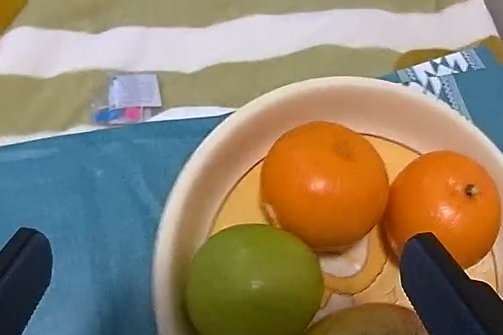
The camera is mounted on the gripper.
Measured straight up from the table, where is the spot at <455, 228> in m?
0.045 metres
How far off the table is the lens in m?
0.197 metres
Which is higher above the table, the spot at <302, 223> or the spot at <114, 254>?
the spot at <302, 223>
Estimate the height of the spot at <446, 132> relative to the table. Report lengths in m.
0.022 metres
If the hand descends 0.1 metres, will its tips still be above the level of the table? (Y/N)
N
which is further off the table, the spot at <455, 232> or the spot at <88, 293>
the spot at <455, 232>
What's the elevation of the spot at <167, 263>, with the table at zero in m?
0.033 metres
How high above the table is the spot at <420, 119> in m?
0.021 metres
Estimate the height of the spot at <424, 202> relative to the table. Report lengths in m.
0.043 metres
